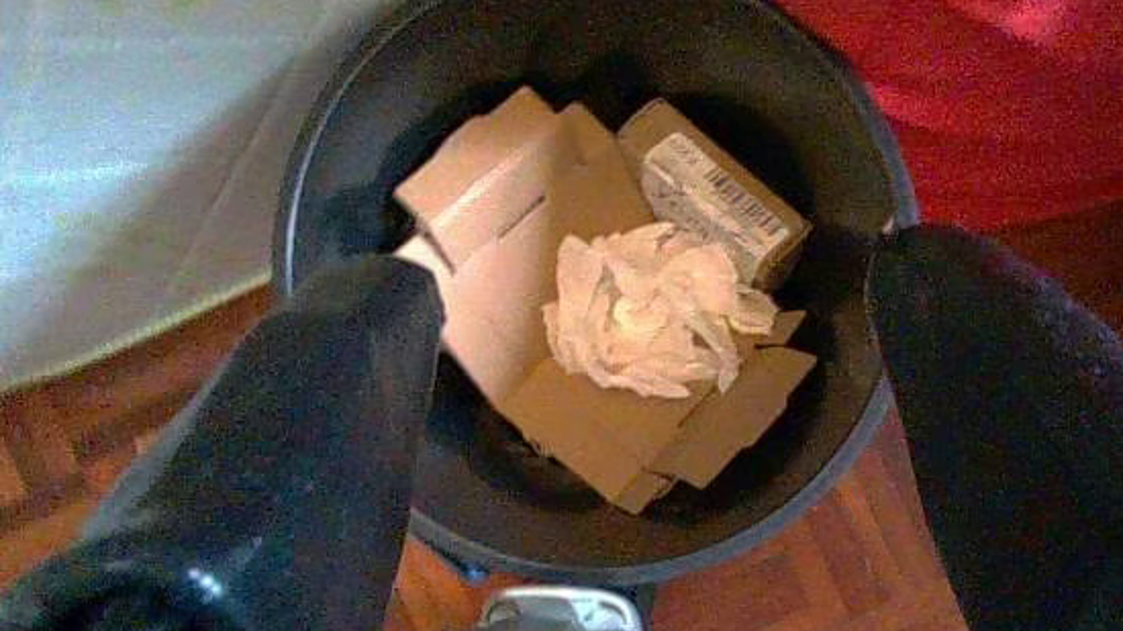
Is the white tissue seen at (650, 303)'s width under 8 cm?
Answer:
No
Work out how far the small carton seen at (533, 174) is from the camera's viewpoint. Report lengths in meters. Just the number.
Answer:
0.495
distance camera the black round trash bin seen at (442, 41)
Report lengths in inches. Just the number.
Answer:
16.4
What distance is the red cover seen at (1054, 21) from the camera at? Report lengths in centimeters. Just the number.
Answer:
32.7
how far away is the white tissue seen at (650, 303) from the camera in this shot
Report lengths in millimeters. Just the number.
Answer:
515
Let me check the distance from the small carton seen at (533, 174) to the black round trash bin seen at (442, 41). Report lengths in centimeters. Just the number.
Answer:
10.1
